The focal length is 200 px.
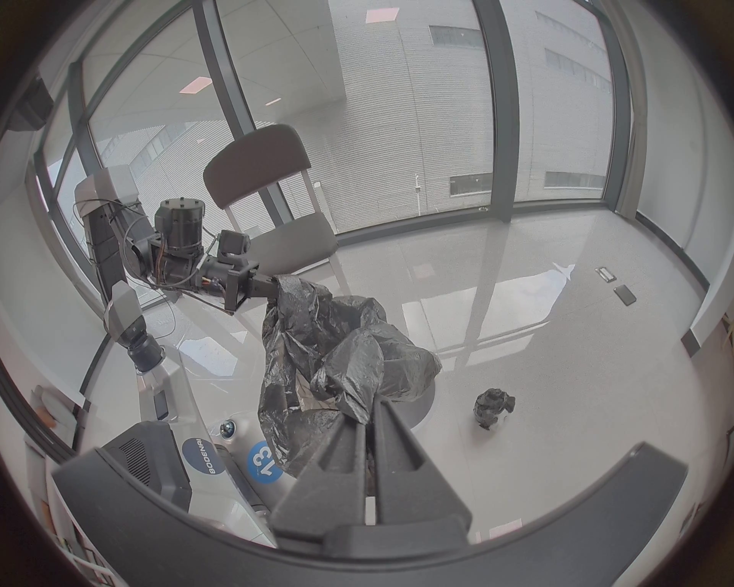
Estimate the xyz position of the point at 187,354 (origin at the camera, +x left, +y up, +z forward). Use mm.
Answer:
(1130, -372, 956)

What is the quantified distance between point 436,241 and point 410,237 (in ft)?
0.599

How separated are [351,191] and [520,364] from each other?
1269 millimetres

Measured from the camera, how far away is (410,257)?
43.91 inches

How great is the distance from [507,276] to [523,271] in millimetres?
108

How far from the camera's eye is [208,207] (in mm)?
1067

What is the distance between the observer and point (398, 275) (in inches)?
40.46

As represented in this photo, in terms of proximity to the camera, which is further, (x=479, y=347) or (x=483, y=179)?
(x=483, y=179)

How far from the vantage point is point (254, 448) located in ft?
1.110

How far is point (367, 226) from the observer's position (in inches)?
53.61

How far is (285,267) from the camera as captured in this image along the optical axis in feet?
1.579

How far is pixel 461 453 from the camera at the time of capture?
433mm

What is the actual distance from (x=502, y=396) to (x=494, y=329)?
342mm

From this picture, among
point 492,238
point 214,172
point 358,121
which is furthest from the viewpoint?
point 492,238

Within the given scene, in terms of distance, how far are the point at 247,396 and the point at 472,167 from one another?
70.58 inches

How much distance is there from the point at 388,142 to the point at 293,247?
94.6 centimetres

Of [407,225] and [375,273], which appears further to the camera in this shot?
[407,225]

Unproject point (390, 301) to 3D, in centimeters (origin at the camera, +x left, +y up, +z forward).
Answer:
(-10.9, -3.1, 91.1)

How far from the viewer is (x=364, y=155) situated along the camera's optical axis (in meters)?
1.036

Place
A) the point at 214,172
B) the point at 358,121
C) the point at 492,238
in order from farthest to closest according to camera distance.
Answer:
the point at 492,238 → the point at 358,121 → the point at 214,172

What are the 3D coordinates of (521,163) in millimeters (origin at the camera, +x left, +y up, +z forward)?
(-1084, 920, 1001)

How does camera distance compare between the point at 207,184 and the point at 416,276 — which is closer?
the point at 207,184

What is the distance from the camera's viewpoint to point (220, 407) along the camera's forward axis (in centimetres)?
68.2
